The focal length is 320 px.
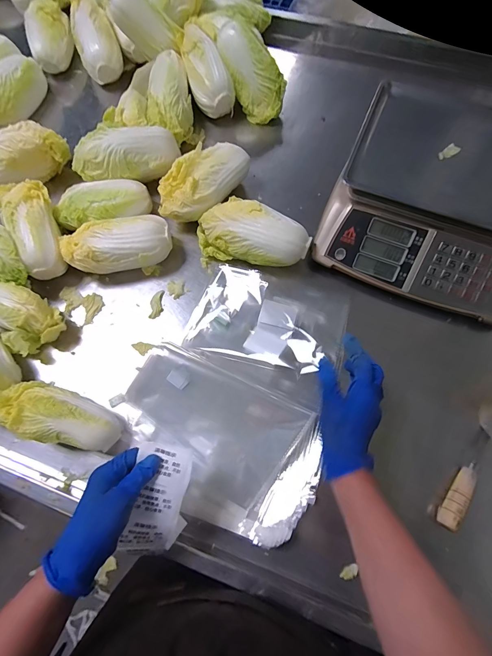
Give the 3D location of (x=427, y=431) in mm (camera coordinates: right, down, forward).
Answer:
(283, 162, 502)

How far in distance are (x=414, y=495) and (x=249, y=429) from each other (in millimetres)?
268

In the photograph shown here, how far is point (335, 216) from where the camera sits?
55.9 centimetres

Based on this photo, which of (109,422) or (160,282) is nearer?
(109,422)

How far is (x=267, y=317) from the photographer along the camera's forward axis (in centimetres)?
54.3

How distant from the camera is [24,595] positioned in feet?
0.948

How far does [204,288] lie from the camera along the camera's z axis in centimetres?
58.4

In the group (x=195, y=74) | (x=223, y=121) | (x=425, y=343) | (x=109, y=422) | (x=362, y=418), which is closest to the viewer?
(x=362, y=418)

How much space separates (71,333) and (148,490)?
0.330m

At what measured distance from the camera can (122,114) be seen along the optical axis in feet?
2.143

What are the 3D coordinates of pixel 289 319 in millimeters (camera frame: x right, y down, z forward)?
(73, -14, 542)

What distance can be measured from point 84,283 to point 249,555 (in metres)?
0.526

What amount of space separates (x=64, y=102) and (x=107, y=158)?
0.402 metres

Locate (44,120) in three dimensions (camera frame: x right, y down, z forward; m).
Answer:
(-0.484, -0.499, 0.778)

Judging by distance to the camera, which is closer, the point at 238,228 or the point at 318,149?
the point at 238,228

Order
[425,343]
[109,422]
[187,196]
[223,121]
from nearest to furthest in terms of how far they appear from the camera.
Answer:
[109,422] < [425,343] < [187,196] < [223,121]

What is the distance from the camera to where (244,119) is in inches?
28.73

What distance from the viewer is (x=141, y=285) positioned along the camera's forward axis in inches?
23.51

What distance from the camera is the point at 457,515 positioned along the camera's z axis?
17.33 inches

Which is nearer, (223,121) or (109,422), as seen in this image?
(109,422)

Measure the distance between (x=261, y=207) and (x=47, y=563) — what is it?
535 mm

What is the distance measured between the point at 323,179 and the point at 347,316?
1.014ft

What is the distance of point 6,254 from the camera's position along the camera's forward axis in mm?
524
